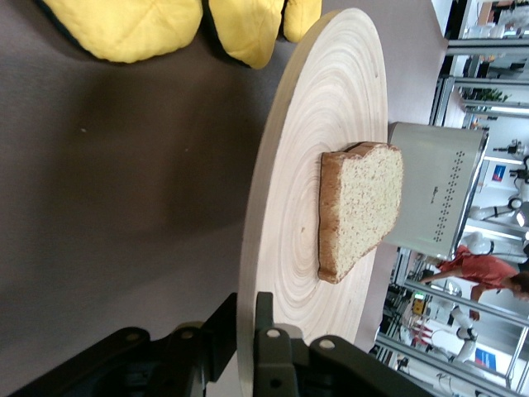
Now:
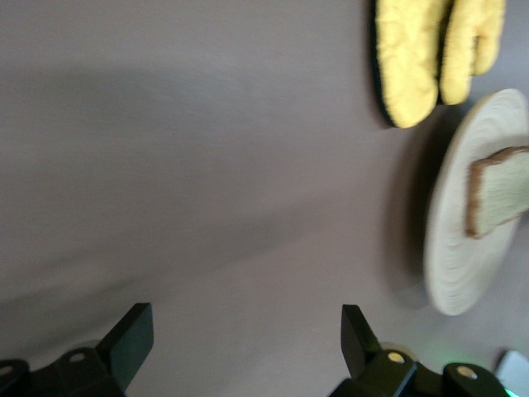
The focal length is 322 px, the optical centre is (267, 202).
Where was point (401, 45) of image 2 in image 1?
out of view
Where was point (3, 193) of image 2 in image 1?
out of view
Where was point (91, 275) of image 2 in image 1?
out of view
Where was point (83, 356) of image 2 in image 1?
on the gripper
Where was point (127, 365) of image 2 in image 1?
on the gripper
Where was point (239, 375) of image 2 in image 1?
out of view
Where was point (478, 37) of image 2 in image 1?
out of view
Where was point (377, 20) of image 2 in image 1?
out of view
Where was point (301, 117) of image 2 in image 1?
out of view
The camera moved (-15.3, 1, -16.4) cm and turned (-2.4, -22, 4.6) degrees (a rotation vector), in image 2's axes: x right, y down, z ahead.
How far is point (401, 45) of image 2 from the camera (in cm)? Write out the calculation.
Same point in image 1: out of view, so can't triangulate
Depth by eye ≈ 28.0 cm
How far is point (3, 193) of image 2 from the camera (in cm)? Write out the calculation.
Same point in image 1: out of view, so can't triangulate
Depth by eye ≈ 14.6 cm
